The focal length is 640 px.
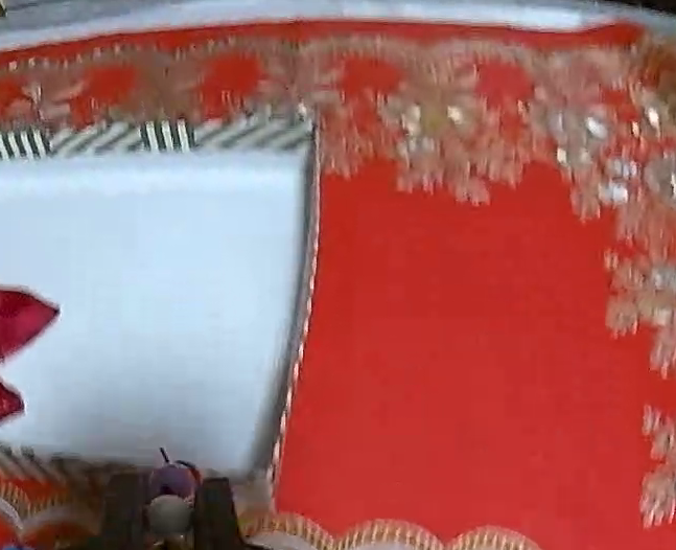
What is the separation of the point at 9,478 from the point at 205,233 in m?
0.175

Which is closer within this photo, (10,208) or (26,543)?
(26,543)

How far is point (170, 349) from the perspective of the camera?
0.307 m

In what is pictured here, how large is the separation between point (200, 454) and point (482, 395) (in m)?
0.133

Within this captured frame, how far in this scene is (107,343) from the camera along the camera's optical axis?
31.0 cm

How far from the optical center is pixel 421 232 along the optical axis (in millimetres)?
367

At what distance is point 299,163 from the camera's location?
0.394 metres

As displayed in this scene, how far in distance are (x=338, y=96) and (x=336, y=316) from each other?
0.209 meters

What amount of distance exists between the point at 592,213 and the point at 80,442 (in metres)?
0.323

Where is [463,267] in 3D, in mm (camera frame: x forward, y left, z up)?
(350, -70, 5)

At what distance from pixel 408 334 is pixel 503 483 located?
8.9cm

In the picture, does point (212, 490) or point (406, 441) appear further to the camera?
point (406, 441)

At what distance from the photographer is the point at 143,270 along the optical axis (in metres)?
0.345

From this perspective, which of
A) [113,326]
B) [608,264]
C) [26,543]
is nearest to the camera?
[26,543]

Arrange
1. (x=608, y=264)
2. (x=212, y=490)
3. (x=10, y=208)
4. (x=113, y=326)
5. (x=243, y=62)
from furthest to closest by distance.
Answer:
(x=243, y=62)
(x=10, y=208)
(x=608, y=264)
(x=113, y=326)
(x=212, y=490)

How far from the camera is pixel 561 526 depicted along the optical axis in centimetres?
24.9

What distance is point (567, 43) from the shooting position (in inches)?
21.06

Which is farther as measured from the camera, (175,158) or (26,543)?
(175,158)

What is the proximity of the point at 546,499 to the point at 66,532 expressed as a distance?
0.690 ft

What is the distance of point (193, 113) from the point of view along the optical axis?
1.501ft

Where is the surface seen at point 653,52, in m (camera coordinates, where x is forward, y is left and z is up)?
(0.490, -0.287, 0.192)

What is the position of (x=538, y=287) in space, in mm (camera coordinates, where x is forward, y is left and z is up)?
(340, -111, -5)

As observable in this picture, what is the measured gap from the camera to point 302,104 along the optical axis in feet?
1.514
